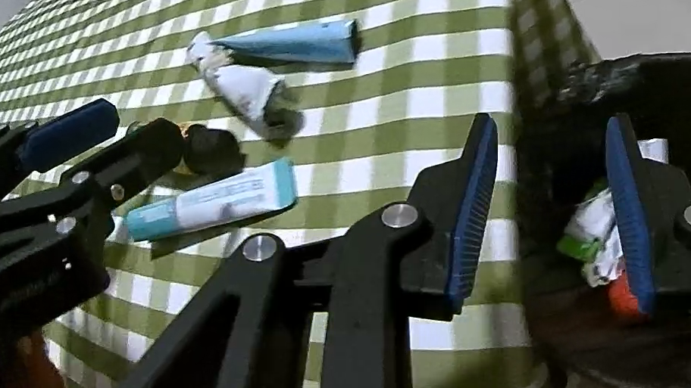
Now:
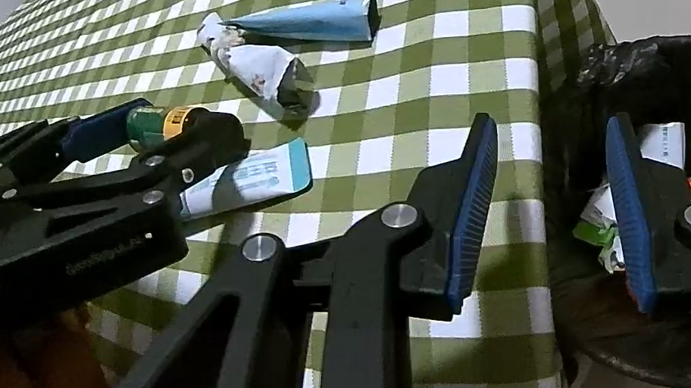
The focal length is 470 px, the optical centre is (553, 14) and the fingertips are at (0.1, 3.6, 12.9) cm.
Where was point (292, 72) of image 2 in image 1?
[276, 93]
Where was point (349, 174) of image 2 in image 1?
[331, 192]
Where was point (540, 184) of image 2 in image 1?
[514, 204]
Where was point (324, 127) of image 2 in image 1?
[308, 147]
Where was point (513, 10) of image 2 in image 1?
[490, 34]
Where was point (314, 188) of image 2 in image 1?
[298, 206]
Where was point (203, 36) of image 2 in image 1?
[193, 55]
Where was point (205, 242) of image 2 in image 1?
[195, 255]
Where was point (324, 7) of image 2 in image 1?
[308, 28]
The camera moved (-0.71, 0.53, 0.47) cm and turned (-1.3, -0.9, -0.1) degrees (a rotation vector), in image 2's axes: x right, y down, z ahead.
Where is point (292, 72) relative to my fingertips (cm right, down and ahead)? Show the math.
In image 1: (276, 93)
Lens distortion: too large to triangulate
Depth ≈ 16.6 cm
Right of the camera ≈ -10.4 cm
Down from the camera ≈ 2.3 cm
From the fingertips = (right, down, depth) - fingertips = (-10.4, 2.3, 16.6) - (0.1, 3.6, 12.9) = (-10.5, -1.3, 3.7) cm
Between the fingers? no
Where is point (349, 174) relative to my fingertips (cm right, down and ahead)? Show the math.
In image 1: (331, 192)
Lens distortion: too large to triangulate
Depth ≈ 14.4 cm
Right of the camera ≈ -7.0 cm
Down from the camera ≈ 5.5 cm
From the fingertips = (right, down, depth) - fingertips = (-7.0, 5.5, 14.4) - (0.1, 3.6, 12.9) = (-7.1, 1.9, 1.5) cm
Between the fingers? no
